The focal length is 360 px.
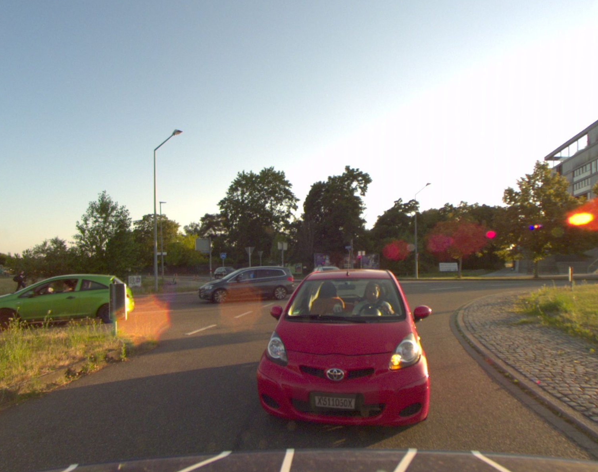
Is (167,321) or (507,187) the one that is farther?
(507,187)

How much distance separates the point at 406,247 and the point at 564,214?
2345cm

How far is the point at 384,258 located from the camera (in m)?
58.9

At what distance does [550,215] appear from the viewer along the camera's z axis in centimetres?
4099

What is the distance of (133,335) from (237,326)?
8.89 ft

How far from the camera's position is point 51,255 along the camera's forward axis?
2669 cm

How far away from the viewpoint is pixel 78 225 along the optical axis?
2830 centimetres

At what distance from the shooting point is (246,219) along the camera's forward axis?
6599 cm

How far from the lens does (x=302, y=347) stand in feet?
11.4

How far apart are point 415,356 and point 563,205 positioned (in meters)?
48.0

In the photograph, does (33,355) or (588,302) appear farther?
(588,302)

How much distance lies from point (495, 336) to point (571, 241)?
40.6 meters

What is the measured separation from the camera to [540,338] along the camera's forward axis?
23.2 ft

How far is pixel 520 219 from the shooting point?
41.5 meters

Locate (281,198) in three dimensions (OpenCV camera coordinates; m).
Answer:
(-3.34, -6.79, 68.11)

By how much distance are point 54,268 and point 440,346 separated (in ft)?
90.7

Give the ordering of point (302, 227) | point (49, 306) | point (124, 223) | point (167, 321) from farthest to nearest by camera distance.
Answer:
point (302, 227) > point (124, 223) > point (167, 321) > point (49, 306)

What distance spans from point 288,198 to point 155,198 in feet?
169

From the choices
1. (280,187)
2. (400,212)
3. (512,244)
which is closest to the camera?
(512,244)

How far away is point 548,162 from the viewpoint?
4312cm

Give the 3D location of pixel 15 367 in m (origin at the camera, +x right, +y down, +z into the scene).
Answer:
(-4.04, 1.86, 4.89)

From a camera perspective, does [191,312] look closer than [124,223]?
Yes

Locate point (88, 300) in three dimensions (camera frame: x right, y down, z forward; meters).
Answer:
(-5.94, 1.83, 9.92)
